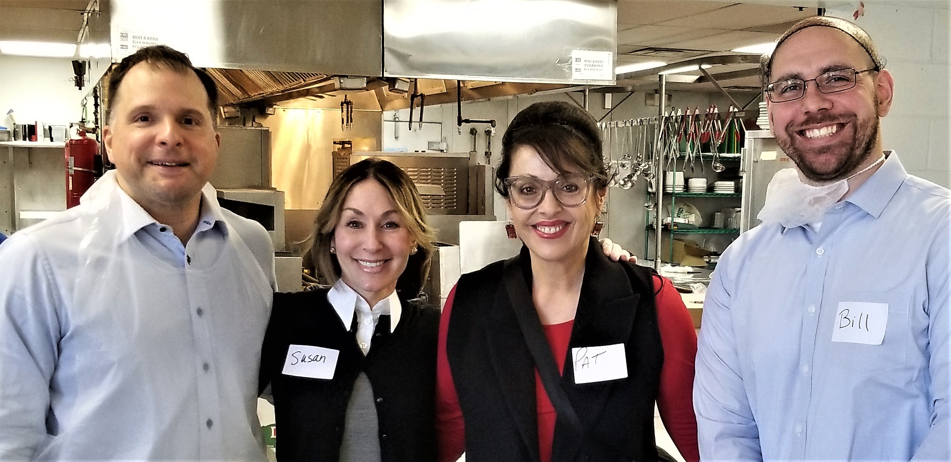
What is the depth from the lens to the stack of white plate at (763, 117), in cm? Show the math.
Opposite edges: (761, 101), (763, 129)
Physical span across the view ~ 16.9 cm
Apparent span = sqrt((763 - 761)**2 + (129 - 101)**2) = 28 px
Focal length ~ 660 px
Distance = focal length * physical span / apparent span = 660 * 16.9 / 28 = 398.4 cm
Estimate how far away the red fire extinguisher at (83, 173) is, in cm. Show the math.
Opposite edges: (79, 128), (79, 203)
Physical span across the view ~ 36.8 cm
Apparent span = 203 - 128 = 75 px
Distance = focal length * physical span / apparent span = 660 * 36.8 / 75 = 323.8 cm
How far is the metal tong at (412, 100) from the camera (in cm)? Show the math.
Opposite edges: (413, 79), (411, 130)
Physical span across the view ~ 26.3 cm
Apparent span = sqrt((413 - 411)**2 + (130 - 79)**2) = 51 px
Distance = focal length * physical span / apparent span = 660 * 26.3 / 51 = 340.4 cm
